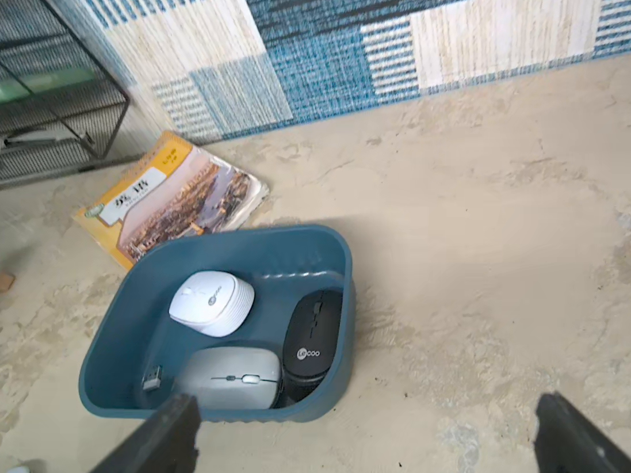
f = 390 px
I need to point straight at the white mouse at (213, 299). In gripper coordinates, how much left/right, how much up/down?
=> Shift 16.1 centimeters left and 17.9 centimeters down.
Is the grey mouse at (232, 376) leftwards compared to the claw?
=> yes
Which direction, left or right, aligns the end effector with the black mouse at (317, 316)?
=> Left, no doubt.
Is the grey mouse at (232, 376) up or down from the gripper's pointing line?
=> You'd move down.
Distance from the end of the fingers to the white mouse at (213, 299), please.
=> I'd put it at 34.9 centimeters.
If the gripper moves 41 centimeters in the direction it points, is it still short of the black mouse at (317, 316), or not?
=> no
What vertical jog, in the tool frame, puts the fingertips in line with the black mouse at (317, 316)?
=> Go 17.0 centimeters down.
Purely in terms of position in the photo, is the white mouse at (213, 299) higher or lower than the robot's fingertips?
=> In the photo, the white mouse at (213, 299) appears higher than the robot's fingertips.
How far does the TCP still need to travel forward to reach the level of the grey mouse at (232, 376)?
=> Approx. 18.3 centimeters.
